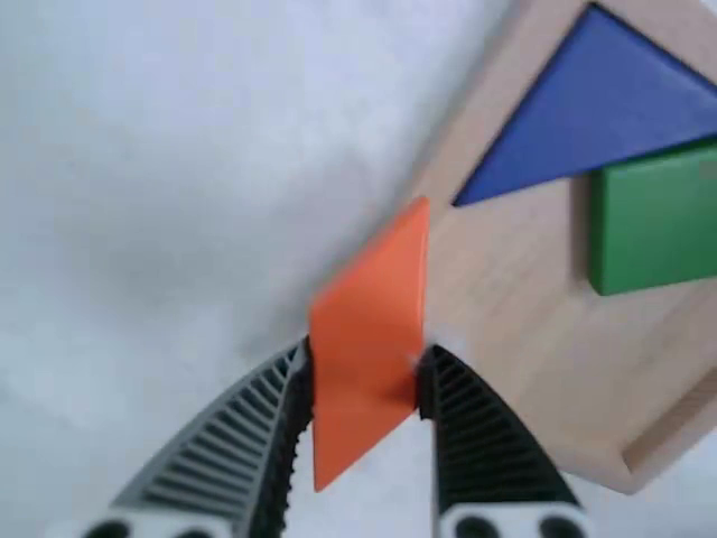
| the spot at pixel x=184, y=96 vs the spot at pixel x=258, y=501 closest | The spot at pixel x=258, y=501 |
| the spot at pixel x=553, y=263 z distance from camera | 13.5 centimeters |
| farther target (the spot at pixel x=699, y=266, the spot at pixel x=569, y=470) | The spot at pixel x=569, y=470 |
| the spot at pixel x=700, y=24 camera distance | 10.0 centimeters |
